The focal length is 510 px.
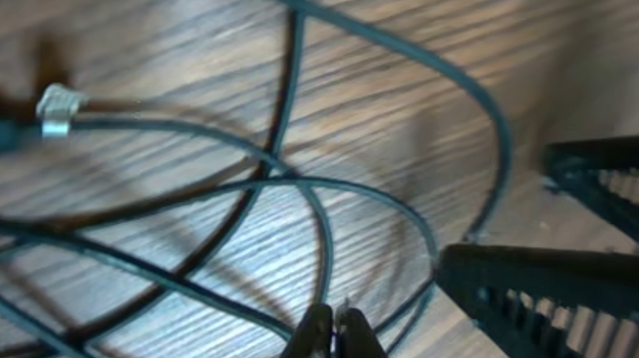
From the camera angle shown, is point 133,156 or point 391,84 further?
point 391,84

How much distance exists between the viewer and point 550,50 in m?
0.21

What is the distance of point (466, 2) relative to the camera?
0.18 meters

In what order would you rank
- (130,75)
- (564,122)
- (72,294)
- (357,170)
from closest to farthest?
(130,75) < (72,294) < (357,170) < (564,122)

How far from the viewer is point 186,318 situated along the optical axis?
18.9cm

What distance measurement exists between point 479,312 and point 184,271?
0.327 feet

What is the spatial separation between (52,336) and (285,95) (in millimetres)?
105

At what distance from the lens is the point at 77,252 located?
0.16 meters

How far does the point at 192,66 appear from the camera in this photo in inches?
6.07

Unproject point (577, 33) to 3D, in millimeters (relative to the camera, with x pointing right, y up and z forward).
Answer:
(111, 63, 209)

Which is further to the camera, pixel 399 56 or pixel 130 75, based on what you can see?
pixel 399 56

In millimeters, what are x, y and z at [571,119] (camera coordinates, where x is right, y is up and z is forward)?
(117, 28, 228)

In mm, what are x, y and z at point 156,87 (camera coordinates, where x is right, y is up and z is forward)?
(-49, 27, 153)

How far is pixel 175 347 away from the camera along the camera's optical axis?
192 mm

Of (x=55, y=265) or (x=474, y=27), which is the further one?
(x=474, y=27)

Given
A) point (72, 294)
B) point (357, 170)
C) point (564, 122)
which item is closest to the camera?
point (72, 294)

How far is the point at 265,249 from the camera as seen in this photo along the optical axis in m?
0.19

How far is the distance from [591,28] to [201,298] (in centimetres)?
19.5

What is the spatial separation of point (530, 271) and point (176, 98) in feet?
0.37

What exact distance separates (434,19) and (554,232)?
138mm

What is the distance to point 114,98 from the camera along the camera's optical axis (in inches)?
5.89

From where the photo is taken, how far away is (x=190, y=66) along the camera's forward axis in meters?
0.15

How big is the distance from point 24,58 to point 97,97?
0.067ft
